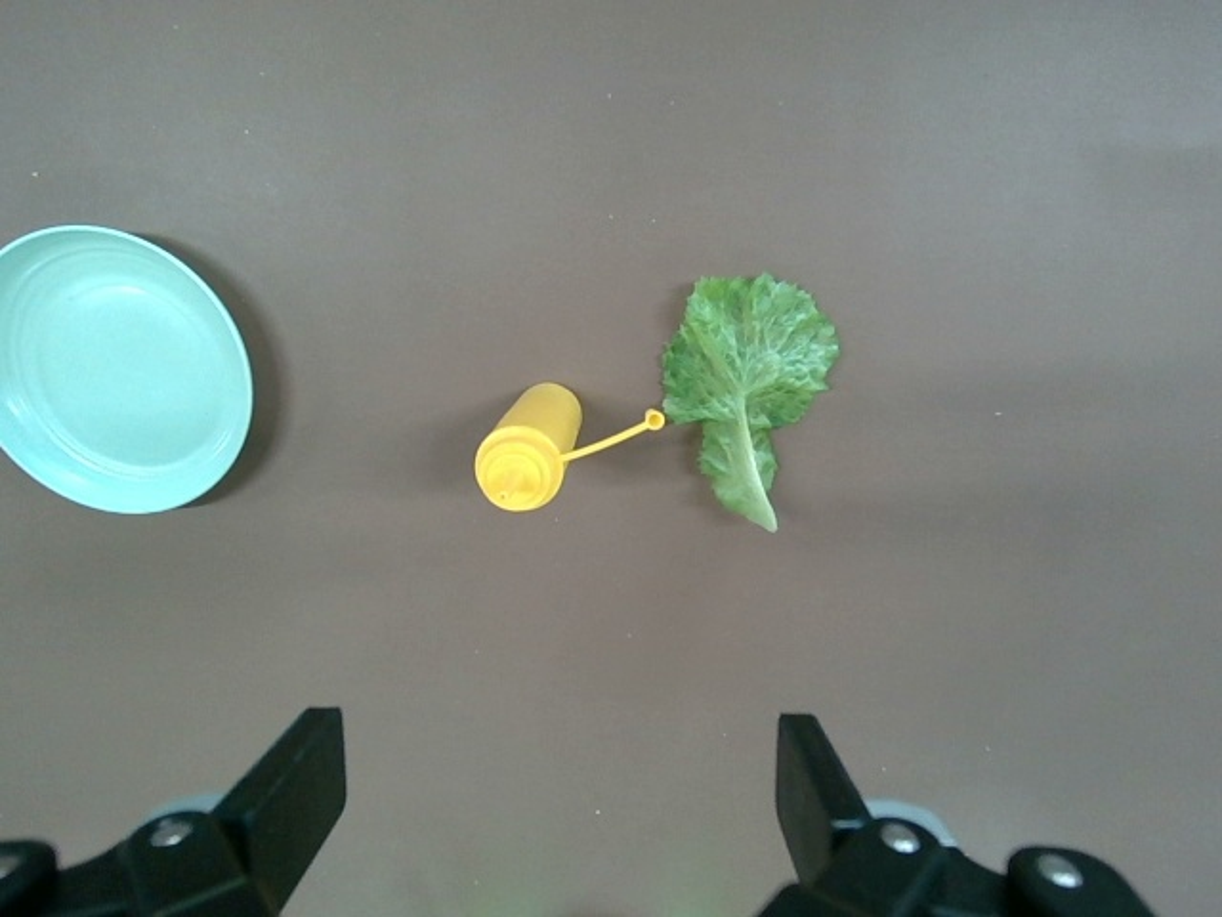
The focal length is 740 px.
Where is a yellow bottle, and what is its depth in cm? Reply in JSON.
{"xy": [524, 457], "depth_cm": 37.9}
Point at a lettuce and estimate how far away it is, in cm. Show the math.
Pixel: (749, 358)
Edges: (706, 477), (778, 281)
Size in pixels = sqrt((778 - 706)**2 + (477 - 281)**2) = 209 px
Actual size ~ 14.0 cm
Distance = focal length * actual size / size in pixels = 740 * 14.0 / 209 = 49.6 cm
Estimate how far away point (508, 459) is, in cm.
38.0
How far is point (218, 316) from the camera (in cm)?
49.8
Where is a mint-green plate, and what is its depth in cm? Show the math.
Pixel: (125, 367)
Edges: (126, 234), (126, 512)
Size in pixels = 512 - 234 = 278 px
Actual size ~ 19.6 cm
Distance = focal length * actual size / size in pixels = 740 * 19.6 / 278 = 52.2 cm
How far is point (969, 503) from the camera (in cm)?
53.6
